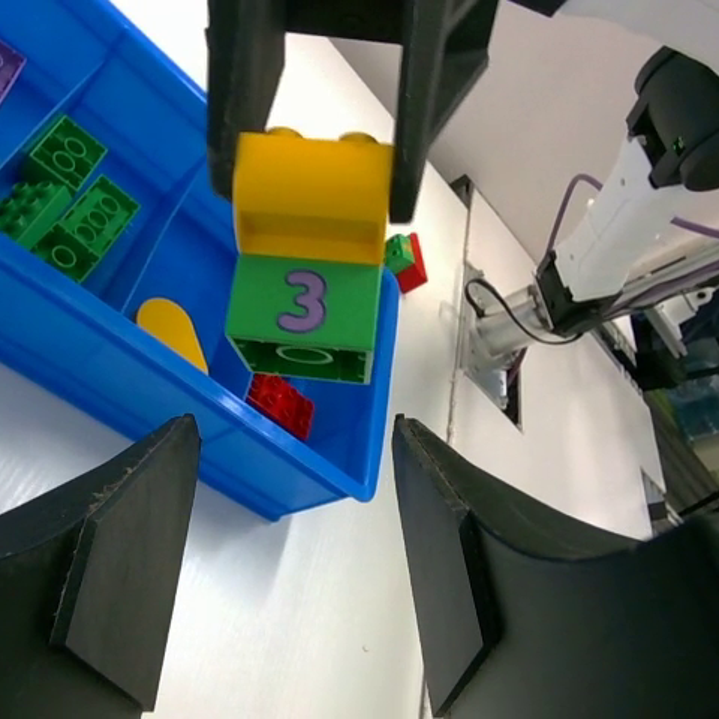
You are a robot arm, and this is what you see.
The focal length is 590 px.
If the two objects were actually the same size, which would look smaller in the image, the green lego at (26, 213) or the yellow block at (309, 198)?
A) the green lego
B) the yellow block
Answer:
A
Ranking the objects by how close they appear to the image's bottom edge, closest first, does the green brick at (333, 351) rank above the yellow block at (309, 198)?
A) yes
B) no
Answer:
A
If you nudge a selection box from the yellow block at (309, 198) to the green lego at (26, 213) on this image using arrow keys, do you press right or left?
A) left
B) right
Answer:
A
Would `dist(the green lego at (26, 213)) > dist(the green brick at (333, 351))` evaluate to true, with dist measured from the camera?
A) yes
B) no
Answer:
A
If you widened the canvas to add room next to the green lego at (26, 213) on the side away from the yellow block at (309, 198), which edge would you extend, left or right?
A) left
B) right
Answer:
A
